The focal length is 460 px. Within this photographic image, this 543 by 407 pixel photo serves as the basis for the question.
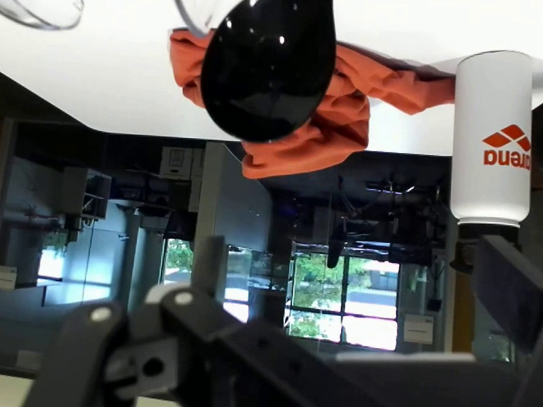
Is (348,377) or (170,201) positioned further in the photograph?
(170,201)

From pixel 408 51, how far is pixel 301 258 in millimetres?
4812

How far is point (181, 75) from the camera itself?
25.27 inches

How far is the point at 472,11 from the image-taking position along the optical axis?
48.4 cm

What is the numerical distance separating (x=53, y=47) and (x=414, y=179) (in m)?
4.496

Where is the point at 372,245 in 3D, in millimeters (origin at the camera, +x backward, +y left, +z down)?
(-5186, -1128, 471)

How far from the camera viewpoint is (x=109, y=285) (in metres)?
5.102

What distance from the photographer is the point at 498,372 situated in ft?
0.310

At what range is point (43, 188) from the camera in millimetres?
4501

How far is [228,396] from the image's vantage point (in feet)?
0.319

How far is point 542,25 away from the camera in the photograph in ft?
1.627

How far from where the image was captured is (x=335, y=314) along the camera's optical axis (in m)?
5.130

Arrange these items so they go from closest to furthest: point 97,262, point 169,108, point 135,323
point 135,323 < point 169,108 < point 97,262

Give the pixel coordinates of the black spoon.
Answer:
(270, 68)

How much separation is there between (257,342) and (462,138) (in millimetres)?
545

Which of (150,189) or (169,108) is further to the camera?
(150,189)

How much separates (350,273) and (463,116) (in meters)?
4.736

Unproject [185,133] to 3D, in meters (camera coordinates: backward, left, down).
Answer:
(-1.034, 0.194, -0.157)
